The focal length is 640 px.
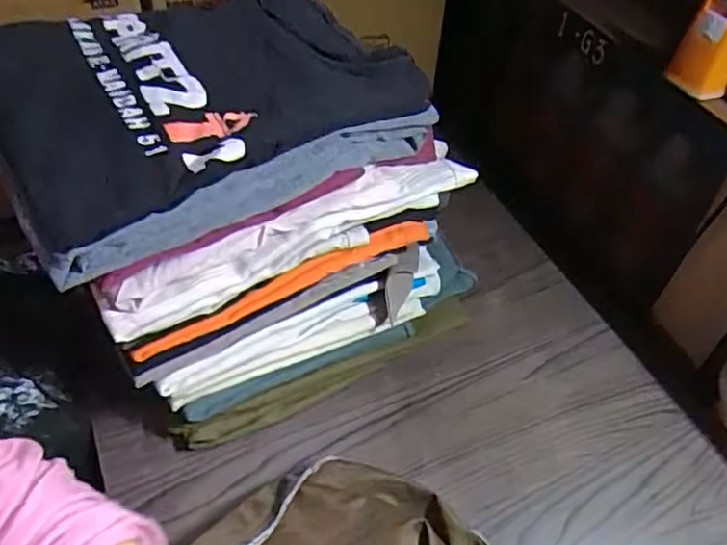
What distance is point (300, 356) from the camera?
2.142ft

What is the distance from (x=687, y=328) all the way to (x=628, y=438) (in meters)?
0.264

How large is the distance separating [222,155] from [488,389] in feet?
1.273

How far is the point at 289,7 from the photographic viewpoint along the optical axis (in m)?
0.612

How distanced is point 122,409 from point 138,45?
34.4 centimetres

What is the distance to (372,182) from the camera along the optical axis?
0.581 meters

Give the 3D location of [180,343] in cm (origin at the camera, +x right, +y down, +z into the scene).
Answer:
(-16.1, 6.3, 57.7)

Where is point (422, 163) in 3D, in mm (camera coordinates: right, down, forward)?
(59, -107, 621)

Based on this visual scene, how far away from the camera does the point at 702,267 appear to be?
0.813 metres

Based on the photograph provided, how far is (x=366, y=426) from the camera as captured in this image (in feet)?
2.175

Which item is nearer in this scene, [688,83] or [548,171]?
[688,83]

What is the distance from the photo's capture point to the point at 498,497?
2.021 feet

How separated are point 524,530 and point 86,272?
17.59 inches

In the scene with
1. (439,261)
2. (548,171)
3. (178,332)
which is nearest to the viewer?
(178,332)

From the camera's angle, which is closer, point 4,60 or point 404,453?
point 4,60

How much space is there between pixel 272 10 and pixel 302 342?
1.046 ft

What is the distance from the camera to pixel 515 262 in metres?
0.836

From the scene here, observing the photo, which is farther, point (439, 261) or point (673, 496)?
point (439, 261)

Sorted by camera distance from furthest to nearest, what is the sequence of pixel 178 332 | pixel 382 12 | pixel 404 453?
pixel 382 12 → pixel 404 453 → pixel 178 332

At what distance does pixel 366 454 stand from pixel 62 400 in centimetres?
29.7

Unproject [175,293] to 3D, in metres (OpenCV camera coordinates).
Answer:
(-0.158, 0.018, 0.551)

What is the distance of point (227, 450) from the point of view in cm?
63.7

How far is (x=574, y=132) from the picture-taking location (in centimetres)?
118.7
